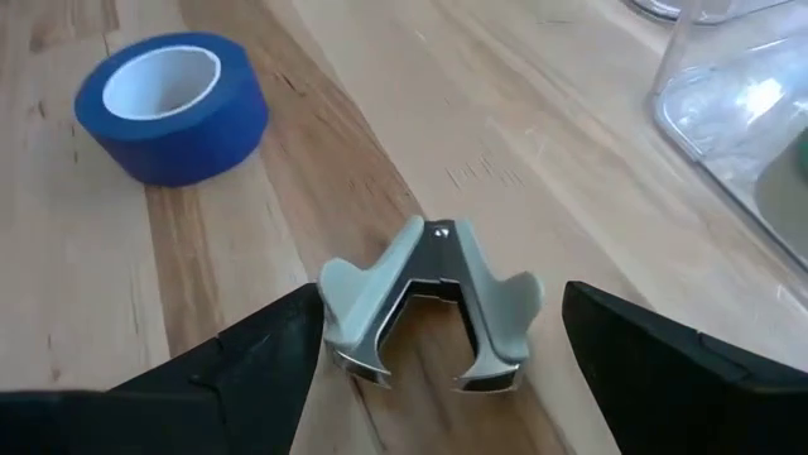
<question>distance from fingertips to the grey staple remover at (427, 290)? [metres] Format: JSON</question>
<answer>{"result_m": 0.007}</answer>
